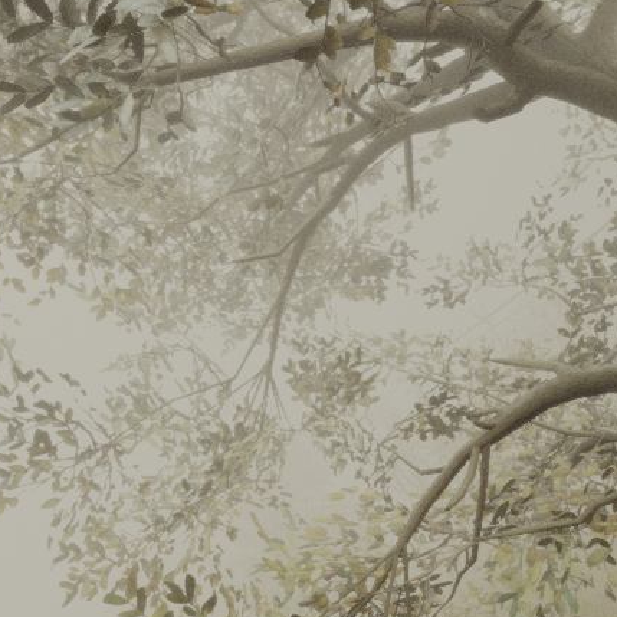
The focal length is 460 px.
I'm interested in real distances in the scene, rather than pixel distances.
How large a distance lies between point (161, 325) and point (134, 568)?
2.99 m

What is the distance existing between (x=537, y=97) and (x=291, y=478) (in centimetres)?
3274

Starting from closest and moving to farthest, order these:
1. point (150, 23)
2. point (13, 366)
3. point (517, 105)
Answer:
point (150, 23), point (517, 105), point (13, 366)

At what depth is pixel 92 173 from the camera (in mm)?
5171

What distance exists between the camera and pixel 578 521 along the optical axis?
340 cm

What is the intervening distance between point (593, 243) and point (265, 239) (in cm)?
489

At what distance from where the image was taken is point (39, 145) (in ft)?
12.5

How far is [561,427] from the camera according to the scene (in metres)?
4.83

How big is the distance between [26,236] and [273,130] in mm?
5050

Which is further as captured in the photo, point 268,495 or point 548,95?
point 268,495

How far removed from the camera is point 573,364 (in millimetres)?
6352

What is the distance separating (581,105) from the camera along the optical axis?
3.55m

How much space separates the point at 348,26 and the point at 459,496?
3351 millimetres

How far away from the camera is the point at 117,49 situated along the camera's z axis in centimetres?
561

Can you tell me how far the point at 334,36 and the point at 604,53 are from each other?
2885 mm

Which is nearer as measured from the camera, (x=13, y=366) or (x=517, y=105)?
(x=517, y=105)

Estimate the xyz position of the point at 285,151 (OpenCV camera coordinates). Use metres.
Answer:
(-0.34, -2.36, 7.23)

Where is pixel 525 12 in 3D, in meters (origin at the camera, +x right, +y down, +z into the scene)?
(1.38, -1.86, 2.98)

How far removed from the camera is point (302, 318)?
9.37 m

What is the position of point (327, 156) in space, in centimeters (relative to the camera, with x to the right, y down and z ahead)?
(24, -188, 588)

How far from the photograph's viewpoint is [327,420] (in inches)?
242

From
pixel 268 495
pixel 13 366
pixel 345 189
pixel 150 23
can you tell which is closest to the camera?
pixel 150 23

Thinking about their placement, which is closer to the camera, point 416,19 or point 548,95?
point 416,19
